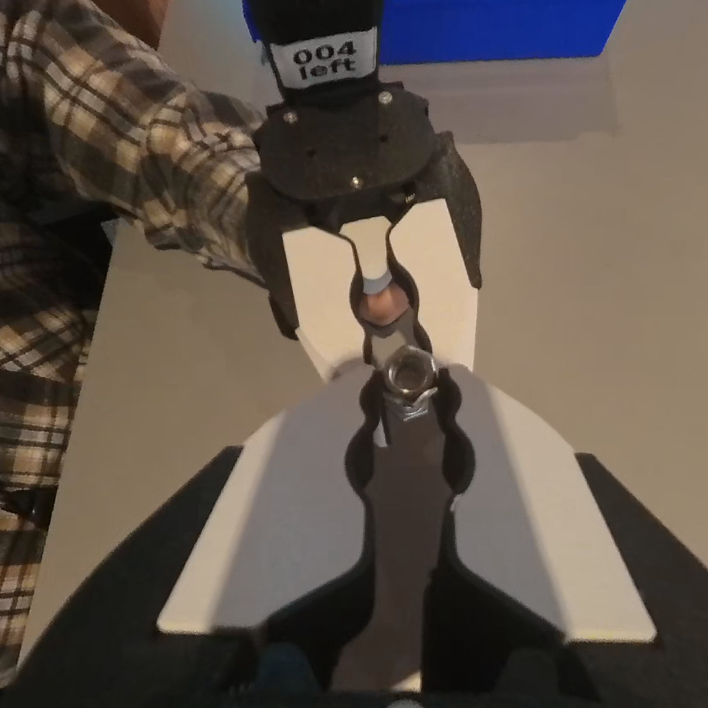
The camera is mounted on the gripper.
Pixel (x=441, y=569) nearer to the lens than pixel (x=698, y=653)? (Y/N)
N
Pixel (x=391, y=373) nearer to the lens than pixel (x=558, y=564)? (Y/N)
N
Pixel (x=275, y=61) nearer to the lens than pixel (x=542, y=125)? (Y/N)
Y
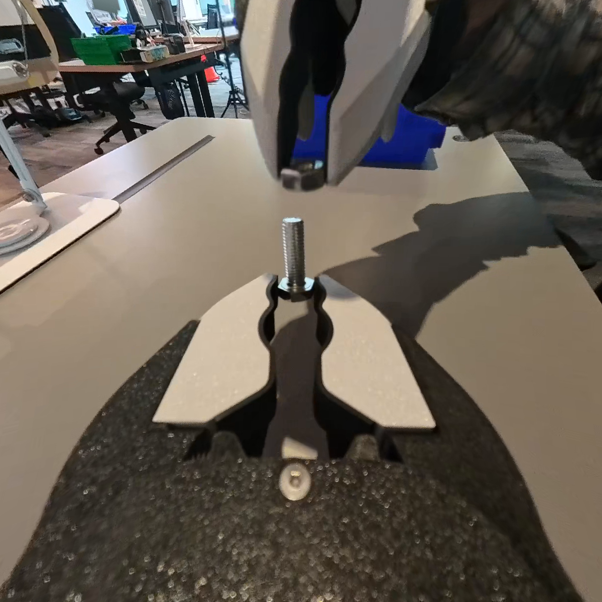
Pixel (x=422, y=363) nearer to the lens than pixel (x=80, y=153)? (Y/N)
Y
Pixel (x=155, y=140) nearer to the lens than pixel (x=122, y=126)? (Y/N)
Y
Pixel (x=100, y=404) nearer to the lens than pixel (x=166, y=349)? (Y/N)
N
